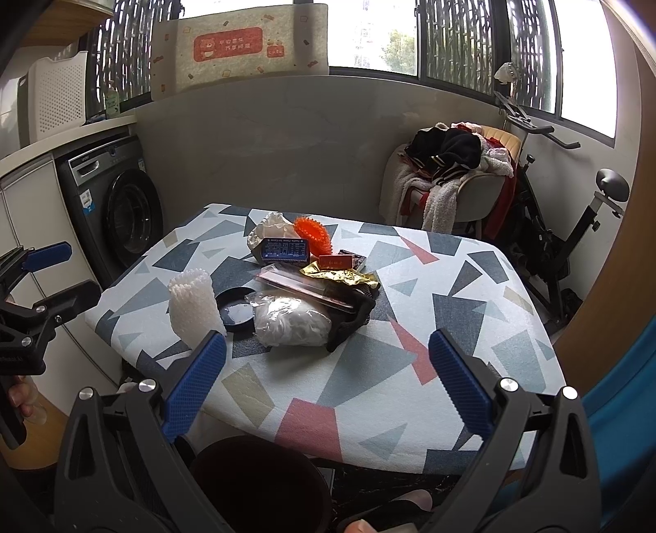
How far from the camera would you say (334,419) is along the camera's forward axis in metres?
0.27

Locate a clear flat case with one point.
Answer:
(304, 285)

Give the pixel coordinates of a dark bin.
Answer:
(263, 484)

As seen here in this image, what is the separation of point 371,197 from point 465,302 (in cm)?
111.3

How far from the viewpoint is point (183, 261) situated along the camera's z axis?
0.54 meters

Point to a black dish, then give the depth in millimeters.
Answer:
[234,308], 420 millimeters

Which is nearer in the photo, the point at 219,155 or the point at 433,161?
the point at 433,161

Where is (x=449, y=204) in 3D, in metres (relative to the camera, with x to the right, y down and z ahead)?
(0.482, -0.232, 0.903)

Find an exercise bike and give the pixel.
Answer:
(577, 232)

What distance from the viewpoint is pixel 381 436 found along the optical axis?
0.24m

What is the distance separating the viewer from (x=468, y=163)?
0.85 meters

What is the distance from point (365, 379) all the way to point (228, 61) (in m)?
1.48

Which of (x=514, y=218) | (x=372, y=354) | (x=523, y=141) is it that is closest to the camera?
(x=372, y=354)

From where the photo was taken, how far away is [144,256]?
0.55 m

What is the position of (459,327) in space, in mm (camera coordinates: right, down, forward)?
(222, 109, 377)

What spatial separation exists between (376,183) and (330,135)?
394 millimetres

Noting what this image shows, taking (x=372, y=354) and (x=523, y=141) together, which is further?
(x=523, y=141)

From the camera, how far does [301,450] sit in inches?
9.44

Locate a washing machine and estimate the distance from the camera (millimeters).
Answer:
(119, 205), 829 millimeters

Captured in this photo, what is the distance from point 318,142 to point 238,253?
0.88 metres

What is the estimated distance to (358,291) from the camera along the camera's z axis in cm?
37.1

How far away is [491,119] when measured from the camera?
1.24m
